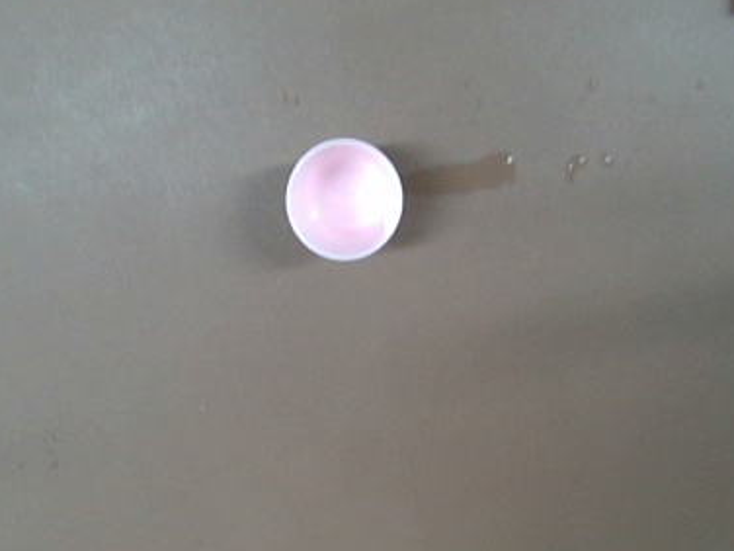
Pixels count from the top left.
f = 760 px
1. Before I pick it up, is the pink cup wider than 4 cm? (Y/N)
Y.
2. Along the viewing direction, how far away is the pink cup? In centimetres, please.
About 54 cm from the camera.
